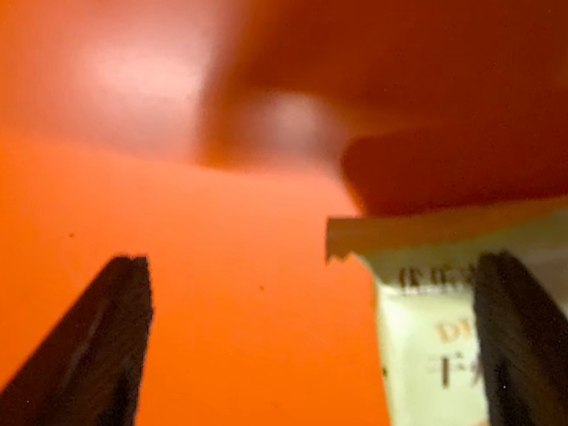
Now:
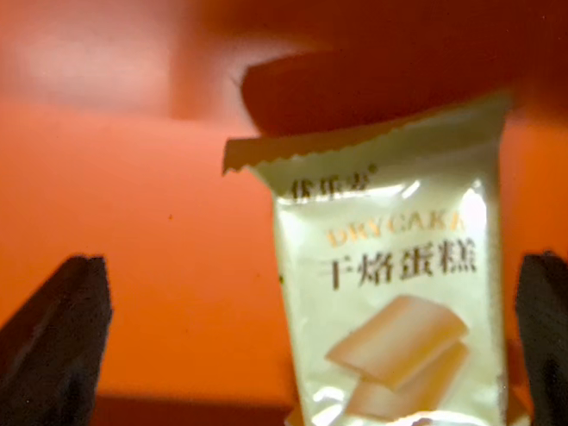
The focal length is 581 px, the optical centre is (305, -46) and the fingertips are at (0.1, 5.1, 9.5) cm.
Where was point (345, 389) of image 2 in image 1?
out of view
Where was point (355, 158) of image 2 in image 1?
[469, 248]
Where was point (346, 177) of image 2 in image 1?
[459, 267]
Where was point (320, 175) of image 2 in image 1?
[430, 264]
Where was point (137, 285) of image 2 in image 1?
[223, 355]
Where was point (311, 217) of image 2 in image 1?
[420, 309]
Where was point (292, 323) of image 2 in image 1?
[395, 420]
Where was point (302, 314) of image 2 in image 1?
[407, 411]
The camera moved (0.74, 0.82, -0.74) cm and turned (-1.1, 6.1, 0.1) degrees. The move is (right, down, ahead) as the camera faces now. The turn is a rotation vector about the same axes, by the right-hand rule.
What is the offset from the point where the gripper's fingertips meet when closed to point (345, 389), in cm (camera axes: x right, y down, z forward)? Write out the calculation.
In image 1: out of view, so can't triangulate
Estimated depth ≈ 11.8 cm
Right of the camera ≈ 0.8 cm
Down from the camera ≈ 8.3 cm
Offset = (right, down, depth) - fingertips = (0.8, 8.3, 11.8) - (0.1, 5.1, 9.5) = (0.7, 3.2, 2.3) cm
Between the fingers? no
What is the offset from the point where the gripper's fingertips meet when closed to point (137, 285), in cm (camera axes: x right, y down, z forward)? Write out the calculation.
In image 1: (223, 355)
Lens distortion: small
Without the rotation = (223, 355) rotated by (1.1, -6.1, -0.1) degrees = (161, 347)
Shift in y = 347 - 285 = 62 px
Pixels from centre = 347 - (-46) = 393 px
Depth = (focal length · move down - pixels from centre · move ahead) / shift = (581 · 0.82 - 393 · (-0.74)) / 62 = (476.42 - (-290.82)) / 62 = 767.24 / 62 = 12.4 cm
Right of the camera ≈ -3.6 cm
Down from the camera ≈ 6.6 cm
Offset = (right, down, depth) - fingertips = (-3.6, 6.6, 12.4) - (0.1, 5.1, 9.5) = (-3.7, 1.5, 2.9) cm
Between the fingers? no
